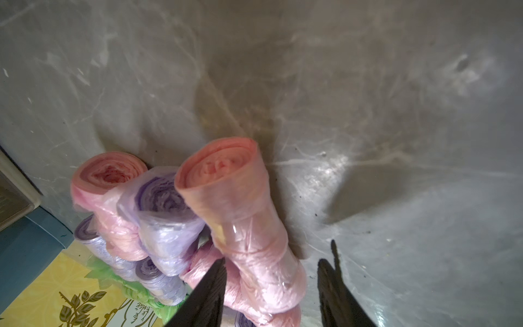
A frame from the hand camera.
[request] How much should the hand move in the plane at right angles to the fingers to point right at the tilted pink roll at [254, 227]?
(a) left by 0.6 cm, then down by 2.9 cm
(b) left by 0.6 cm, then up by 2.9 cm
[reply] (b) left by 0.6 cm, then up by 2.9 cm
